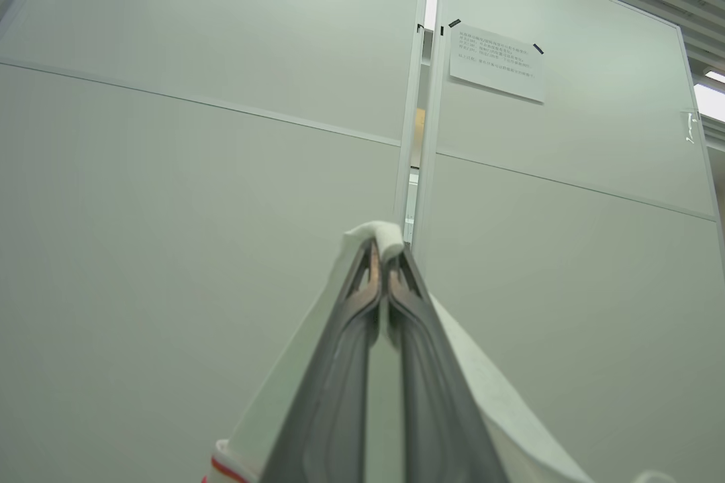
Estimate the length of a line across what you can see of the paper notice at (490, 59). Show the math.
True size ~ 29.0 cm
Edges: (449, 47), (544, 75)
Apparent size = sqrt((544 - 449)**2 + (75 - 47)**2) = 99 px
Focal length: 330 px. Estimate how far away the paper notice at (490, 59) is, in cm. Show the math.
Depth = focal length * true size / apparent size = 330 * 29.0 / 99 = 96.7 cm
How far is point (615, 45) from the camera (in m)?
1.03
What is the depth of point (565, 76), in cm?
94.9
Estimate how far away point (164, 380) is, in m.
0.60
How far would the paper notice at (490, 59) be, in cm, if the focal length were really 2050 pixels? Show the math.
Depth = focal length * true size / apparent size = 2050 * 29.0 / 99 = 600.5 cm
